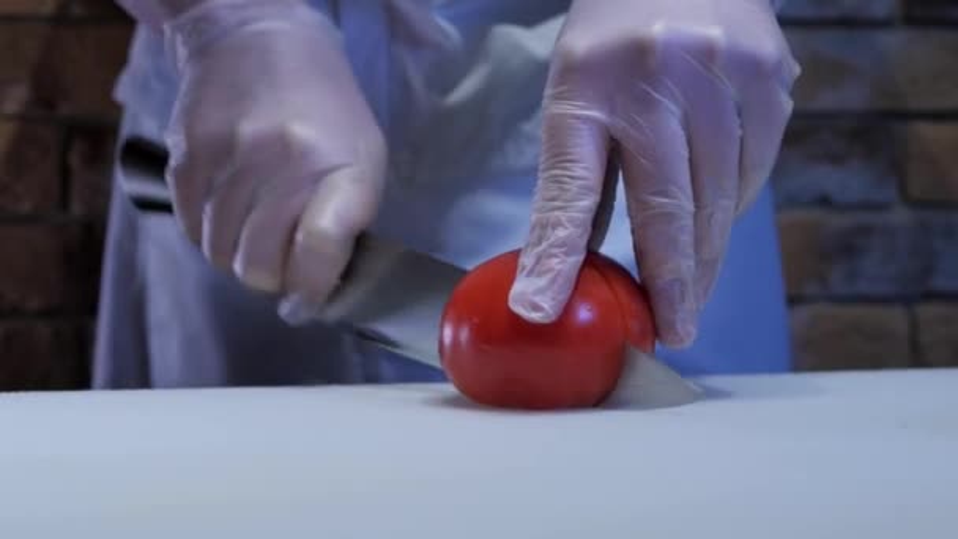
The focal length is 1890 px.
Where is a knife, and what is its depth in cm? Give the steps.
Position in the image: (407, 295)
Edges: (123, 177), (695, 399)
Span in pixels = √((695 − 123)² + (399 − 177)²) = 614 px
Physical span ≈ 24.7 cm
Depth = focal length × physical span / span in pixels = 1890 × 24.7 / 614 = 76.0 cm
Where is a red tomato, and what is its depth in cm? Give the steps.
Position in the image: (542, 349)
Edges: (440, 350), (653, 325)
Span in pixels = √((653 − 440)² + (350 − 325)²) = 214 px
Physical span ≈ 7.4 cm
Depth = focal length × physical span / span in pixels = 1890 × 7.4 / 214 = 65.4 cm
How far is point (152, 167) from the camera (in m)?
0.898
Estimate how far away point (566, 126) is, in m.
0.680
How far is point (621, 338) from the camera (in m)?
0.662
